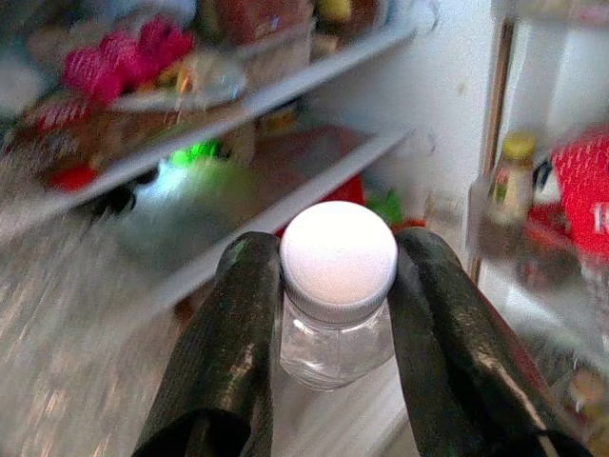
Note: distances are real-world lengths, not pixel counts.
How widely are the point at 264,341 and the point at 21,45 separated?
1.307ft

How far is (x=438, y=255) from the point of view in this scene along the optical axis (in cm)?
8.2

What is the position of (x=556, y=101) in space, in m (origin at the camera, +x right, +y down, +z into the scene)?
(0.268, -0.134, 0.415)

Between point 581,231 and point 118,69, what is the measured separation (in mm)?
396

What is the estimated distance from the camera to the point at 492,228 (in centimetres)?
44.1

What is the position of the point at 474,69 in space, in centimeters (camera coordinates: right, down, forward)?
(20.5, -19.3, 47.4)

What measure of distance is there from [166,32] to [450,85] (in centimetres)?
35.5

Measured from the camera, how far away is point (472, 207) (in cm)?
46.5

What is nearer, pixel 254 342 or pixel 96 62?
pixel 254 342

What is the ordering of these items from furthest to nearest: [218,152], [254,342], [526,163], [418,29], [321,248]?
1. [218,152]
2. [418,29]
3. [526,163]
4. [321,248]
5. [254,342]

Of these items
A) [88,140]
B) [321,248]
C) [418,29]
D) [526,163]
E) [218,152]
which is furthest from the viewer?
[218,152]

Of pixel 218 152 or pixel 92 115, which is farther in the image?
pixel 218 152

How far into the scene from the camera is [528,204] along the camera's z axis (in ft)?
1.305

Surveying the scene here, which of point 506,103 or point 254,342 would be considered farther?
point 506,103

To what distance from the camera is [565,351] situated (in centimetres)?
55.4

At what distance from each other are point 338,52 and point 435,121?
18.4 cm

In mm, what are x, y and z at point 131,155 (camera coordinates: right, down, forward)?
(-140, -56, 306)

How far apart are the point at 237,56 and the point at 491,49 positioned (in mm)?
300

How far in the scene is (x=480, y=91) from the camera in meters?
0.482

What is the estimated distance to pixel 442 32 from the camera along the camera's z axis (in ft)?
1.566

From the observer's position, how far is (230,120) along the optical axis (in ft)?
1.133

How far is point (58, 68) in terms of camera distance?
0.313m

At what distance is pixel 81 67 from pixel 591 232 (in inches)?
16.68
